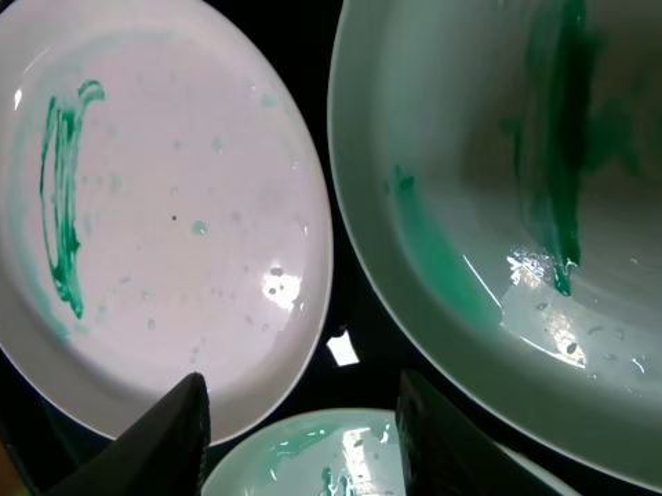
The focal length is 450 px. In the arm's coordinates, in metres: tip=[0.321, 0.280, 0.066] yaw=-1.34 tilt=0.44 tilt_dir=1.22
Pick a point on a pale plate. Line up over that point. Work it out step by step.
Pale plate: pixel (600, 367)
Where the gripper would land: (364, 313)
Error right in the image: about 0.069 m
Error up in the image: about -0.006 m
Image right, in the arm's axes = (cos(yaw), sin(yaw)) = (cos(-1.34), sin(-1.34)) = (0.229, -0.973)
Image up, in the arm's axes = (-sin(yaw), cos(yaw)) = (0.973, 0.229)
Move = error right * image right + error up * image up = 0.069 * (0.229, -0.973) + (-0.006) * (0.973, 0.229) = (0.010, -0.069) m
New position = tip + move = (0.321, 0.280) + (0.010, -0.069) = (0.331, 0.211) m
Distance to move = sqrt(0.010^2 + (-0.069)^2) = 0.070 m
Lined up already (within 0.02 m)? 0.070 >= 0.02, so no
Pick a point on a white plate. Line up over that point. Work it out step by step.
White plate: pixel (168, 284)
Where the gripper would land: (364, 313)
Error right in the image: about -0.084 m
Error up in the image: about 0.000 m
Image right, in the arm's axes = (cos(yaw), sin(yaw)) = (cos(-1.34), sin(-1.34)) = (0.229, -0.973)
Image up, in the arm's axes = (-sin(yaw), cos(yaw)) = (0.973, 0.229)
Move = error right * image right + error up * image up = -0.084 * (0.229, -0.973) + 0.000 * (0.973, 0.229) = (-0.019, 0.082) m
New position = tip + move = (0.321, 0.280) + (-0.019, 0.082) = (0.302, 0.362) m
Distance to move = sqrt((-0.019)^2 + 0.082^2) = 0.084 m
Lined up already (within 0.02 m)? 0.084 >= 0.02, so no
